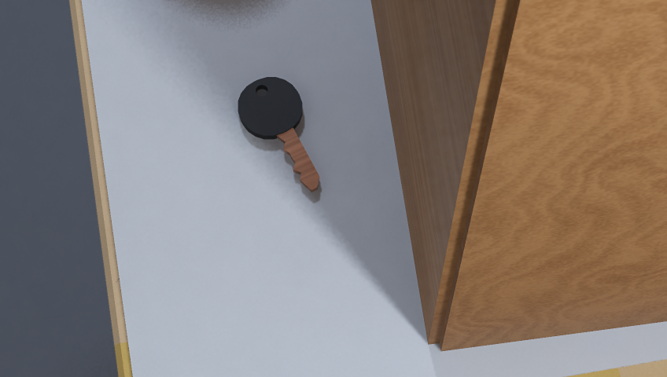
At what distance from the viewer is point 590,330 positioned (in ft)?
1.636

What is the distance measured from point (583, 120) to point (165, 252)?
0.196 metres

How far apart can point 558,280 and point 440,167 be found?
5.9 cm

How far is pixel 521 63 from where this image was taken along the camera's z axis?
316mm

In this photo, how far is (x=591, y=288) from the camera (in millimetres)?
459

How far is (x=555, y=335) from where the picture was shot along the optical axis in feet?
1.638

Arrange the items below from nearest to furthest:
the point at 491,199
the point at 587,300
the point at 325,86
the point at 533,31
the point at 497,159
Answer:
the point at 533,31, the point at 497,159, the point at 491,199, the point at 587,300, the point at 325,86

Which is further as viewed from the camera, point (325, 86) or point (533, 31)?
point (325, 86)

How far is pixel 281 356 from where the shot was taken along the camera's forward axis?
0.497m

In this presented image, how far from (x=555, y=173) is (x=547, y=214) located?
0.027 meters

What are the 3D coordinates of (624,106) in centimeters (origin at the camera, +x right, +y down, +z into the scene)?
(6.0, -1.7, 34.3)

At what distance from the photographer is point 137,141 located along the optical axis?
1.716 ft

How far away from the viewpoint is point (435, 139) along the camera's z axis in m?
0.414

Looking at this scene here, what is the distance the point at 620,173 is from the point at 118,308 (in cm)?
18.5

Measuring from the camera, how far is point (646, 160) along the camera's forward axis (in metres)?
0.373

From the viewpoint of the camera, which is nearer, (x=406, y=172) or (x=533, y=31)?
(x=533, y=31)

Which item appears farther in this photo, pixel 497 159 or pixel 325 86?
pixel 325 86

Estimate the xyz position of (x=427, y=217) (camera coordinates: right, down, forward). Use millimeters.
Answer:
(26, 8, 455)

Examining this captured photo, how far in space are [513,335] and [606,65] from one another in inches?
7.21

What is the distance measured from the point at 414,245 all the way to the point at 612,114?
16.1cm

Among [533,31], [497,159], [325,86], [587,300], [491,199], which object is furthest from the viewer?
[325,86]

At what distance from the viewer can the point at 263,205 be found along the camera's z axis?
51.5cm

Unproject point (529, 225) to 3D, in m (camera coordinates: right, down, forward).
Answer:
(0.048, 0.009, 0.403)
